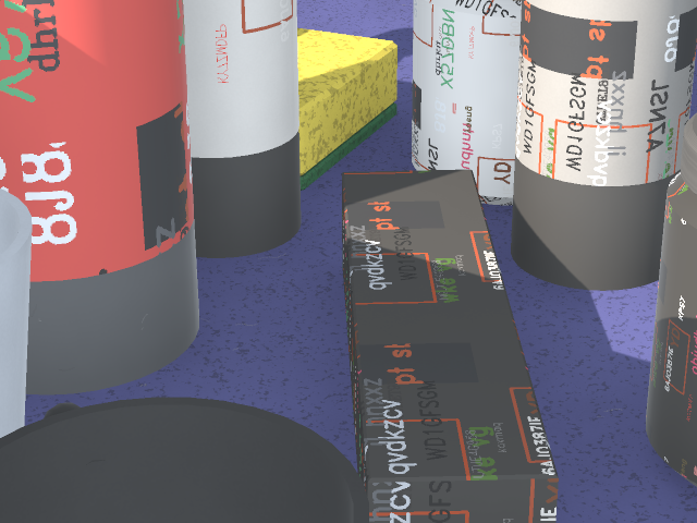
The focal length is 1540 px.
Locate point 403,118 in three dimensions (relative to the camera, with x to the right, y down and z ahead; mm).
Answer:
(25, -65, 697)

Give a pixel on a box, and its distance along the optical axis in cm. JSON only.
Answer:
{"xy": [437, 357], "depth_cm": 42.5}

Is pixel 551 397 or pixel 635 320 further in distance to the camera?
pixel 635 320

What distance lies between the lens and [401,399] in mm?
406

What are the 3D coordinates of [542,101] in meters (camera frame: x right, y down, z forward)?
(0.066, -0.054, 0.525)

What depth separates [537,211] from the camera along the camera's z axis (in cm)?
54.3

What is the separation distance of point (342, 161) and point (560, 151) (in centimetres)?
14.6

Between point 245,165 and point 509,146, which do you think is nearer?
point 245,165

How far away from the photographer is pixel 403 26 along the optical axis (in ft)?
2.686

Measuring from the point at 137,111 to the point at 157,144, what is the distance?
0.048 feet

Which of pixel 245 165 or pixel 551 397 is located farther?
pixel 245 165

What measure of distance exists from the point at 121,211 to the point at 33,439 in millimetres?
160

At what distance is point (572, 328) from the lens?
52.0 centimetres

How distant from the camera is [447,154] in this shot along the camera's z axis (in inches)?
23.83

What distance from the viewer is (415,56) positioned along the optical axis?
61.0cm

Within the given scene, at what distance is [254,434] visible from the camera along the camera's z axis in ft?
1.045

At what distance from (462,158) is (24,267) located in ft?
0.843

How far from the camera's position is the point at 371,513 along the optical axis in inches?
14.83
